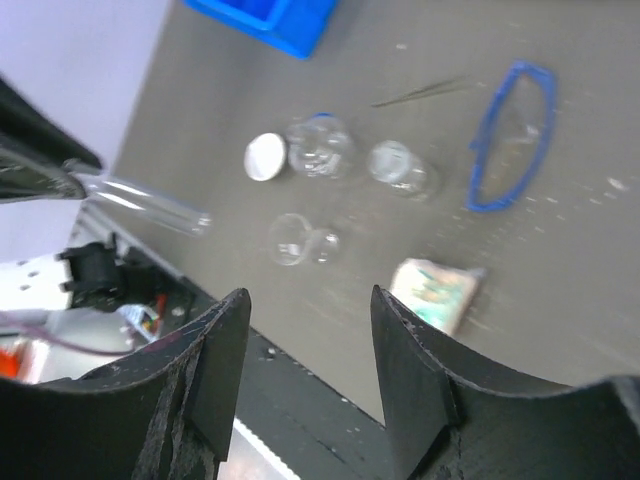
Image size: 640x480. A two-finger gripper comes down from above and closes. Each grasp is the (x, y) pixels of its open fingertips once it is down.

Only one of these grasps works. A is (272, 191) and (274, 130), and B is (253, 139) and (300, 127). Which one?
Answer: A

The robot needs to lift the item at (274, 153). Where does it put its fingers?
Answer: [[260, 189], [285, 131]]

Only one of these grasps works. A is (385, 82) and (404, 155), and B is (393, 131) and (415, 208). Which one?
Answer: B

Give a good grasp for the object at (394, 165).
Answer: [[382, 194], [419, 145]]

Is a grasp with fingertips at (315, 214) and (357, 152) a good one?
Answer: No

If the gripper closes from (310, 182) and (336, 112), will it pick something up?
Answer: Yes

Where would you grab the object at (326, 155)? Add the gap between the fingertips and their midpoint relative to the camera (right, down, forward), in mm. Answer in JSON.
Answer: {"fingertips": [[301, 179], [339, 114]], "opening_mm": 86, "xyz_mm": [1, -113, 462]}

